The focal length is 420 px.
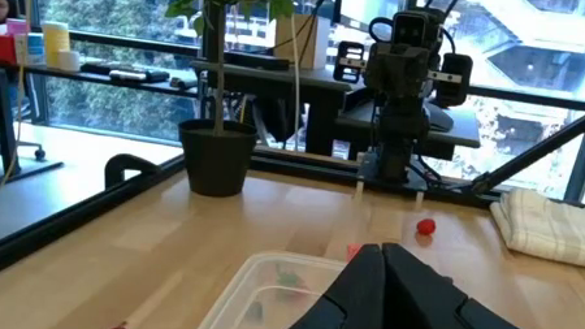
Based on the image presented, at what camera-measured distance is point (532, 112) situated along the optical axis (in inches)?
86.68

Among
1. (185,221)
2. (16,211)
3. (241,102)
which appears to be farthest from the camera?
(16,211)

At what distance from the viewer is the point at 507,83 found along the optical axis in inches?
86.29

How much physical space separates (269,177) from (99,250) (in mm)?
334

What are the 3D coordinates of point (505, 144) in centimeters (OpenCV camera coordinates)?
(119.8, -11.1, 227.6)

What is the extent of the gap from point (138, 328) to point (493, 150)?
2.341 m

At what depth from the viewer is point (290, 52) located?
1033 millimetres

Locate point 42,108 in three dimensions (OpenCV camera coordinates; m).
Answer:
(-1.713, -0.379, 3.077)

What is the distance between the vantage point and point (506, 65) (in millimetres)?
2171

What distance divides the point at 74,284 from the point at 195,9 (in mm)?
351

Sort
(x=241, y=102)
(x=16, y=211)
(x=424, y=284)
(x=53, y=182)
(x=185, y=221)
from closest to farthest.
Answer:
(x=424, y=284)
(x=185, y=221)
(x=241, y=102)
(x=16, y=211)
(x=53, y=182)

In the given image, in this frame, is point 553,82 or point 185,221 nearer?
point 185,221

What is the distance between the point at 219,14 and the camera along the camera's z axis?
0.541 m

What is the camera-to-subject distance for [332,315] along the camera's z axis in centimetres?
6.6

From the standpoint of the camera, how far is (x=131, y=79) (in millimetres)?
1389

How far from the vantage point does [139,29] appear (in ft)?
8.771

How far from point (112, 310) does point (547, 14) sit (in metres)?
2.403

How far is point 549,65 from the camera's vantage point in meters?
2.117

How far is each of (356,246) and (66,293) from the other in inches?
12.11

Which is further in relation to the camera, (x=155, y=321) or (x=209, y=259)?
(x=209, y=259)

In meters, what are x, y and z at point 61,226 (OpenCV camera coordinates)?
(-0.248, 0.068, 0.474)

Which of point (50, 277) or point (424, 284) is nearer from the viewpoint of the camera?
point (424, 284)
